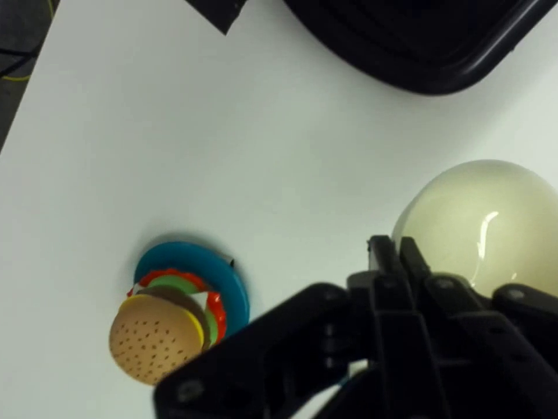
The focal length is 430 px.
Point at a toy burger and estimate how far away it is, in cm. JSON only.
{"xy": [184, 309], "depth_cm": 29.0}
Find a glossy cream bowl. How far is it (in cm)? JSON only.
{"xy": [486, 220], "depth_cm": 18.8}
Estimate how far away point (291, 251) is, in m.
0.308
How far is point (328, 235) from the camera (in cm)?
29.6
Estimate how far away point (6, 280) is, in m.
0.385
